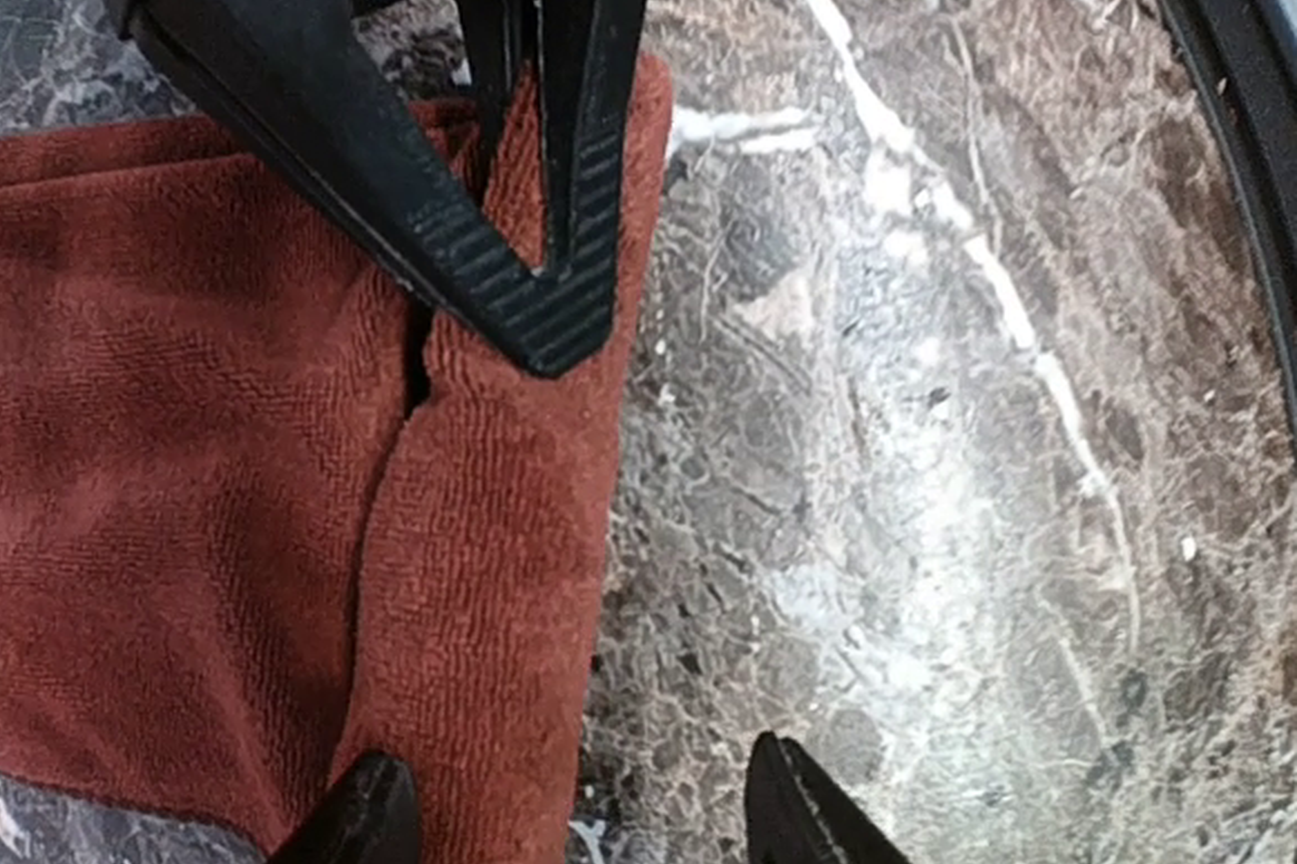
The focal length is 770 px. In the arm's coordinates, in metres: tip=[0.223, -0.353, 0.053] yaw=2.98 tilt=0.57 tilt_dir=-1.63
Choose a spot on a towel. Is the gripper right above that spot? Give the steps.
Towel: at (228, 528)
Going straight down, the gripper lands at: (584, 764)
Offset right in the image: about -0.065 m
Offset up in the image: about 0.032 m
Image right, in the arm's axes = (cos(yaw), sin(yaw)) = (cos(2.98), sin(2.98)) = (-0.987, 0.161)
Image up, in the arm's axes = (-sin(yaw), cos(yaw)) = (-0.161, -0.987)
Move = offset right * image right + offset up * image up = -0.065 * (-0.987, 0.161) + 0.032 * (-0.161, -0.987) = (0.059, -0.042) m
Goal = tip + move = (0.223, -0.353) + (0.059, -0.042) = (0.282, -0.395) m
Distance to move = sqrt(0.059^2 + (-0.042)^2) = 0.072 m
Lined up (within 0.02 m)? 0.072 >= 0.02, so no
